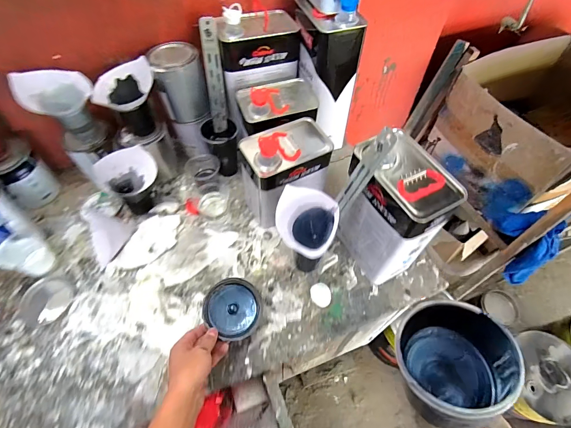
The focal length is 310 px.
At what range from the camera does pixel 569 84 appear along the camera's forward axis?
0.92m

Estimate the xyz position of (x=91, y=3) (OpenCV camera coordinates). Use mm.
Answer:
(-360, -392, 582)

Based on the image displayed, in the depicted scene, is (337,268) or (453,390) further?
(337,268)

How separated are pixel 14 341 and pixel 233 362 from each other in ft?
1.30

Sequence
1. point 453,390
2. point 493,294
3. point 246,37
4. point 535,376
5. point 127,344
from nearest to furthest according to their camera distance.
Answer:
point 453,390, point 127,344, point 246,37, point 535,376, point 493,294

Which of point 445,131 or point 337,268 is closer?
point 337,268

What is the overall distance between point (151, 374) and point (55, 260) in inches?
12.81

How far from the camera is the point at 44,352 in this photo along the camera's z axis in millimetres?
574

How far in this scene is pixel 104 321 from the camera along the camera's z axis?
0.59 m

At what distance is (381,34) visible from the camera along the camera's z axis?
71.1cm

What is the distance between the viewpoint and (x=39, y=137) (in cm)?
71.7

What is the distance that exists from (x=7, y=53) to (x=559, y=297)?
201.6 cm

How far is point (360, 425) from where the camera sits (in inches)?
47.31

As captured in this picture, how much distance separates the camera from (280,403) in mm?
602

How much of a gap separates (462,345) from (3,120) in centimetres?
88.6

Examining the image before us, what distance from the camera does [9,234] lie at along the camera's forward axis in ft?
2.09

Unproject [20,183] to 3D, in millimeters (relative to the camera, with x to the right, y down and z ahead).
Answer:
(-565, -66, 680)

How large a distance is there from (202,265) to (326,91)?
460 millimetres

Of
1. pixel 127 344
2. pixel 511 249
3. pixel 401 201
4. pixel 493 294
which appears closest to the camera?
pixel 401 201

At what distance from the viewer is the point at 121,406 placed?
0.53 meters

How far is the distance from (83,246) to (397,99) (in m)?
0.90

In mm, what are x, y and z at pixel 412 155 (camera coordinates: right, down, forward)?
(206, -95, 502)

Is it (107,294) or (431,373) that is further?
(107,294)
